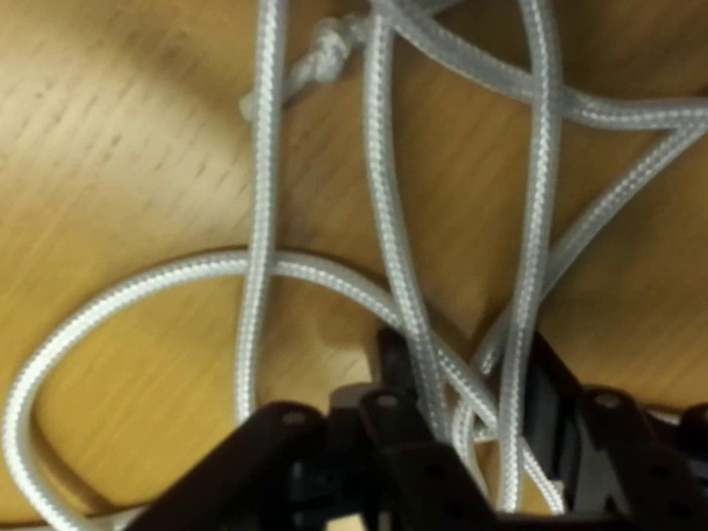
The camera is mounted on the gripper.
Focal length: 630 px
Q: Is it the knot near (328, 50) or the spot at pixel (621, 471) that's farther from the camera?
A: The knot near (328, 50).
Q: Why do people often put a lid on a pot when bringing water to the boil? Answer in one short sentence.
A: A lid keeps heat in, so the water boils faster.
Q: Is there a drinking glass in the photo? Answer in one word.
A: No
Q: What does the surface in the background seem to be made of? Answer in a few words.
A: Wood or wood-effect material
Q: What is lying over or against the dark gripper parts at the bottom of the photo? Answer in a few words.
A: A white braided cord
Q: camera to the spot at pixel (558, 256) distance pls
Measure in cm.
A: 15.4 centimeters.
